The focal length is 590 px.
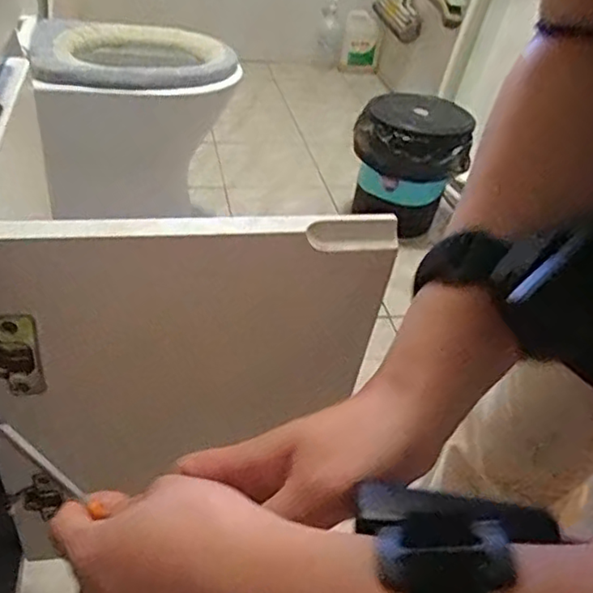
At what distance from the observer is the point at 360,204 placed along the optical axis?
4.935 feet

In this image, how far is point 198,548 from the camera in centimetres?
18.8

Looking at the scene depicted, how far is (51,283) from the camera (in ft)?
1.14

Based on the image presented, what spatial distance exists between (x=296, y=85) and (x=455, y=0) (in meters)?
0.46

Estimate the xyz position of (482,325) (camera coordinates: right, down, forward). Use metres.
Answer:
(0.080, 0.013, 0.270)

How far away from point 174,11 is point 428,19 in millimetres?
762

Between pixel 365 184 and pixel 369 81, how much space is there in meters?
0.65

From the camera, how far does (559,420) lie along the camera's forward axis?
46.5 centimetres

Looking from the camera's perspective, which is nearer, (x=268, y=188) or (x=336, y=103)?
(x=268, y=188)

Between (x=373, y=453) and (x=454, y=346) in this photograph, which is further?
(x=454, y=346)

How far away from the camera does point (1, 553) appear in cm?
42.7

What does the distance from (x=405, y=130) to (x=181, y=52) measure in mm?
472

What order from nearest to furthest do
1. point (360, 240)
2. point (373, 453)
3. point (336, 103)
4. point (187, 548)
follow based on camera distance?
point (187, 548), point (373, 453), point (360, 240), point (336, 103)

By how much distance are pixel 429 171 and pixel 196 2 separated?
42.15 inches

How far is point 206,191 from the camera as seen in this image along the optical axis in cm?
147.3

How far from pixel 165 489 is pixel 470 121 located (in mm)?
1283

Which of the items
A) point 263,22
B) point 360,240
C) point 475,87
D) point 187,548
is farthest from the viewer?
point 263,22

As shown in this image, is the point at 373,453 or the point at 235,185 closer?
the point at 373,453

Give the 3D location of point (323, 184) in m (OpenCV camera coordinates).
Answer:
(0.064, -0.277, 1.550)

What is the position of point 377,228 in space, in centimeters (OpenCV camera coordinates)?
(4.4, -3.7, 34.6)

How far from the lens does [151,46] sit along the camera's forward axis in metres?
1.20

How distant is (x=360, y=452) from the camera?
240mm

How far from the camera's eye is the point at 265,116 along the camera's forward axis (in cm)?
175.5
